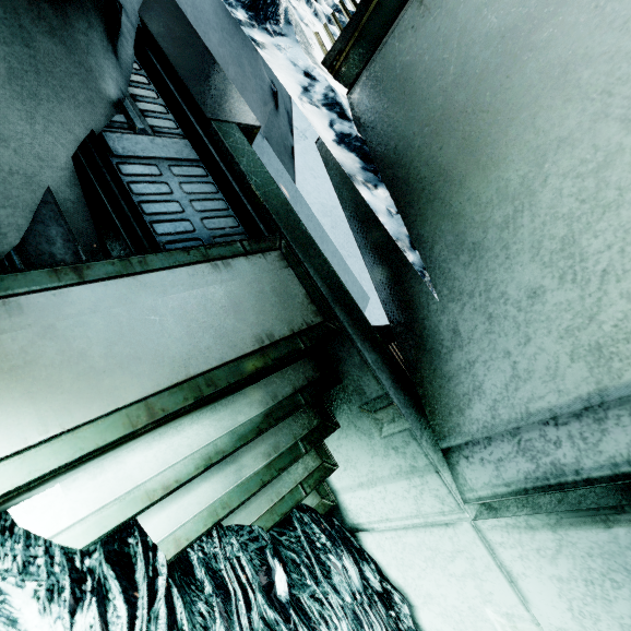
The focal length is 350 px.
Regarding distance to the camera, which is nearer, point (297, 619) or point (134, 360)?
point (134, 360)

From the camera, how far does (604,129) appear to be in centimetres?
92

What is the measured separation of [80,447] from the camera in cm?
67

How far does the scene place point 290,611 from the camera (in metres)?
0.99

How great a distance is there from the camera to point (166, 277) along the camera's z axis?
3.18 feet

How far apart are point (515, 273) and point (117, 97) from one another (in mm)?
1456

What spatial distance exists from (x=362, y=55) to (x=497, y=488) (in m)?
1.97

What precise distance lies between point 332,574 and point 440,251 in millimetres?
1210

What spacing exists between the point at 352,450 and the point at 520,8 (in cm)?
158

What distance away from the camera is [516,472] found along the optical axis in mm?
1032

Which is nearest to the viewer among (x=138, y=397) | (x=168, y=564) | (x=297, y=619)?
(x=138, y=397)

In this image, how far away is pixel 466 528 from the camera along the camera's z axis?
45.6 inches

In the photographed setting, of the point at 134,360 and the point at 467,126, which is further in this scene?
the point at 467,126

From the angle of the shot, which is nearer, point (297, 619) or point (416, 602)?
point (297, 619)

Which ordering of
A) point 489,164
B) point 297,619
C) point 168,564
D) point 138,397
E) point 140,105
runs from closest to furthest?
point 138,397 < point 168,564 < point 297,619 < point 489,164 < point 140,105

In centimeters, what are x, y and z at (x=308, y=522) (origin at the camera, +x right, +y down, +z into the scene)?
(-3, 83, 137)

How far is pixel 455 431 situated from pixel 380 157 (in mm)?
1136

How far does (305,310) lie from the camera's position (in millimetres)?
1211

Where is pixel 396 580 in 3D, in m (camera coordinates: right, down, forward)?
(0.34, 1.12, 1.45)

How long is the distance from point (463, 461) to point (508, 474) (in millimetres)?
141

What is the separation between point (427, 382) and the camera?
4.22 ft

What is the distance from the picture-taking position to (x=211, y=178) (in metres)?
1.34

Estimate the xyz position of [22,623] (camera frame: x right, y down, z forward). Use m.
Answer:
(-0.49, 0.52, 0.56)
